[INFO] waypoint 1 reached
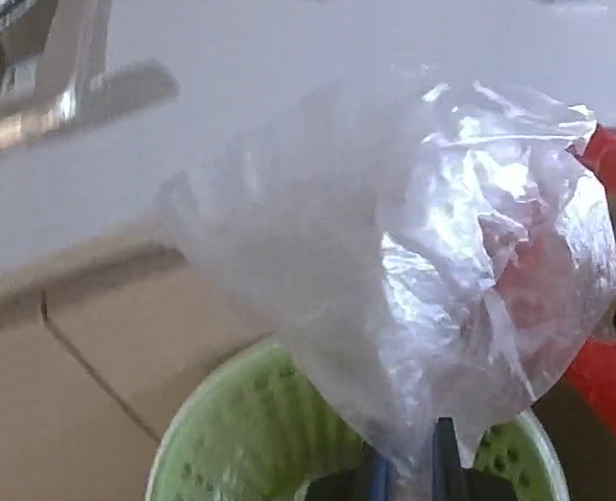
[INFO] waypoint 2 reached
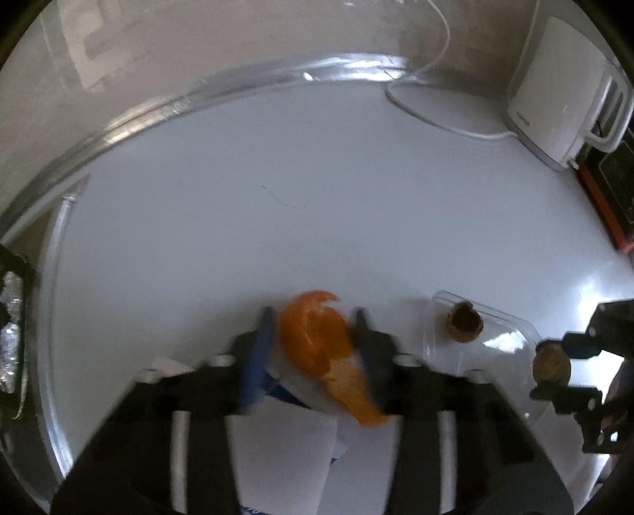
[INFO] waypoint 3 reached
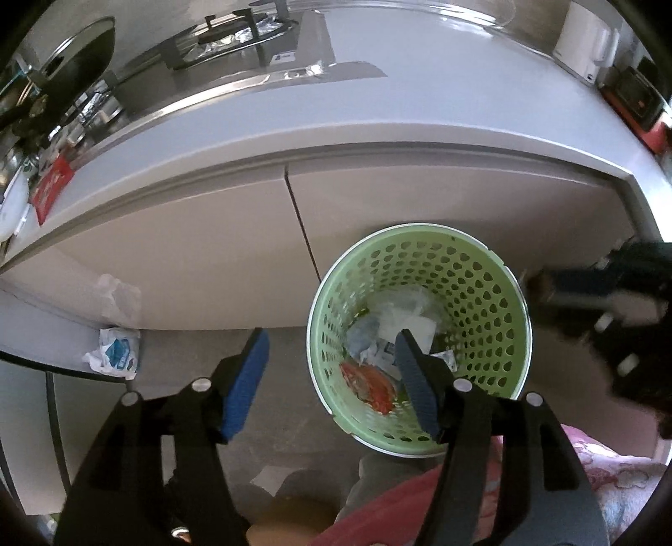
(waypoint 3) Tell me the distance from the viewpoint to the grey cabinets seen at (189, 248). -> 12.7 inches
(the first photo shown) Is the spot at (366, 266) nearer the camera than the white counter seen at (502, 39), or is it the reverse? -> the spot at (366, 266)
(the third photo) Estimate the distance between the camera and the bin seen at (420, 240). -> 12.0 inches
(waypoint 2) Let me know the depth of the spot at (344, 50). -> 9.2 inches
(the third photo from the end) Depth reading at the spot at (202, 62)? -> 11.4 inches
